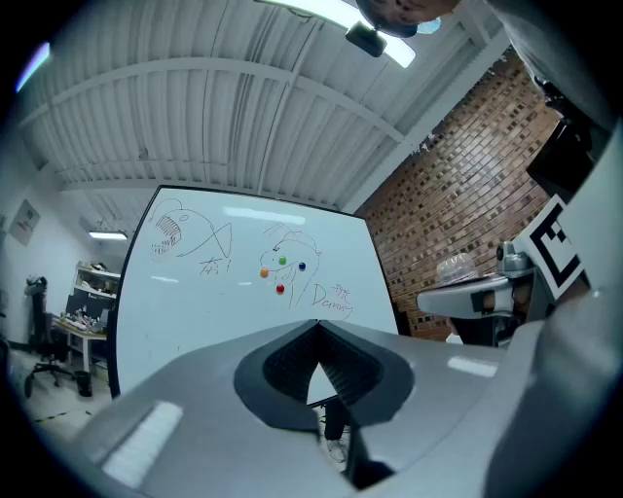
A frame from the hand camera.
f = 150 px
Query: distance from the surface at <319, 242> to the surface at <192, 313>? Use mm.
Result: 583 millimetres.
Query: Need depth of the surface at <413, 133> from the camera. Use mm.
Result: 1174 millimetres.
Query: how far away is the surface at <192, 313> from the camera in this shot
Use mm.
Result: 359 millimetres.
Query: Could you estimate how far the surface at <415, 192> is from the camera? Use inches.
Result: 48.5 inches.
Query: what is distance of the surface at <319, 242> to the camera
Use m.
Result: 0.704 metres.
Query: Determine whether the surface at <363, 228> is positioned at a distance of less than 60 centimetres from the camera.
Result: Nope.
